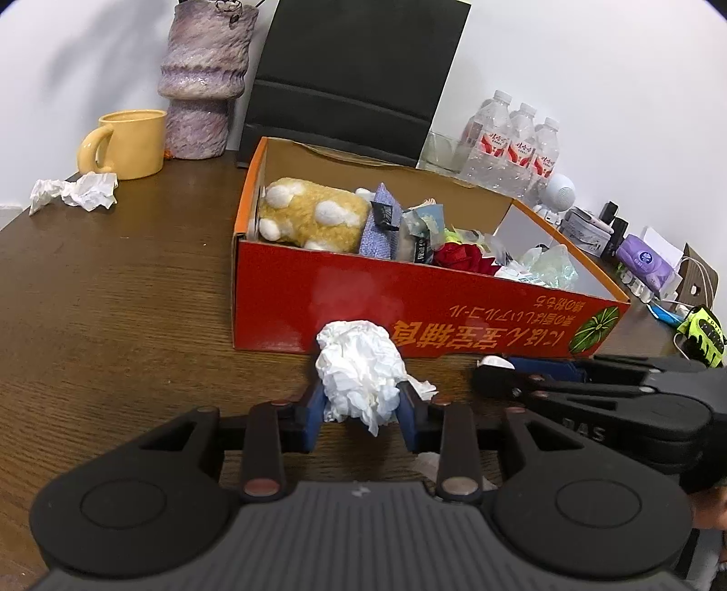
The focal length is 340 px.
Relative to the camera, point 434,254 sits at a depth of 24.8 centimetres.
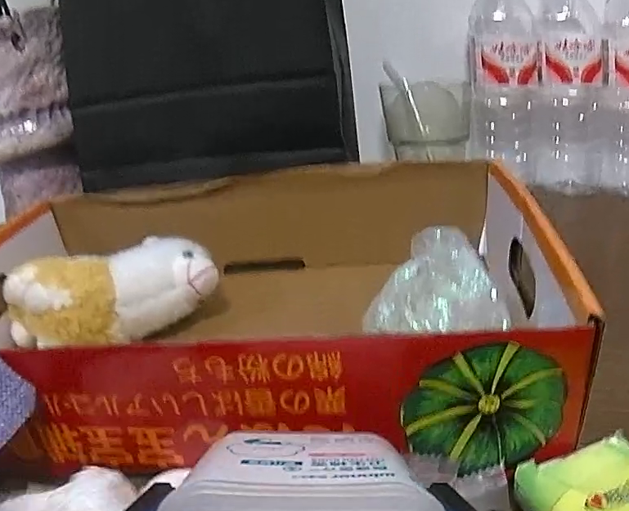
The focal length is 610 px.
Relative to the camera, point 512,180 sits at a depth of 34.3 centimetres.
